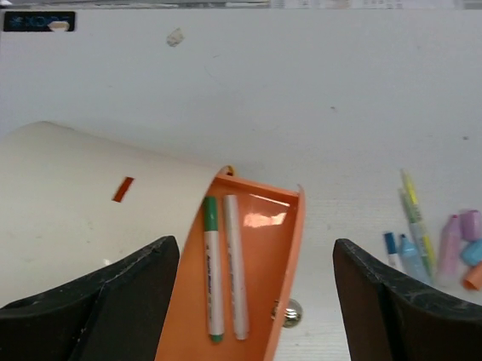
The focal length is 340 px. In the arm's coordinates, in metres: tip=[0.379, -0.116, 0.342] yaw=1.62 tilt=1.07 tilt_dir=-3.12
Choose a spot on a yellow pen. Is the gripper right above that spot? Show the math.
Yellow pen: at (427, 249)
Where the gripper would land: (252, 257)
Offset right in the picture ≈ 0.249 m
Offset up in the picture ≈ 0.020 m
Picture right, in the arm's axes = (cos(yaw), sin(yaw)) = (cos(1.62), sin(1.62)) = (-0.049, 0.999)
Picture up, in the arm's axes = (-sin(yaw), cos(yaw)) = (-0.999, -0.049)
Move = offset right * picture right + offset up * picture up = 0.249 * (-0.049, 0.999) + 0.020 * (-0.999, -0.049) = (-0.032, 0.248) m
Target = tip + move = (0.379, -0.116) + (-0.032, 0.248) = (0.347, 0.132) m
Length of the move = sqrt((-0.032)^2 + 0.248^2) = 0.250 m
Lined up (within 0.02 m)? 0.250 >= 0.02, so no
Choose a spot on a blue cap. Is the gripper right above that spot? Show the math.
Blue cap: at (388, 236)
Where the gripper would land: (252, 257)
Offset right in the picture ≈ 0.194 m
Offset up in the picture ≈ 0.037 m
Picture right, in the arm's axes = (cos(yaw), sin(yaw)) = (cos(1.62), sin(1.62)) = (-0.049, 0.999)
Picture up, in the arm's axes = (-sin(yaw), cos(yaw)) = (-0.999, -0.049)
Move = offset right * picture right + offset up * picture up = 0.194 * (-0.049, 0.999) + 0.037 * (-0.999, -0.049) = (-0.046, 0.192) m
Target = tip + move = (0.379, -0.116) + (-0.046, 0.192) = (0.333, 0.076) m
Length of the move = sqrt((-0.046)^2 + 0.192^2) = 0.197 m
Lined up (within 0.02 m)? 0.197 >= 0.02, so no
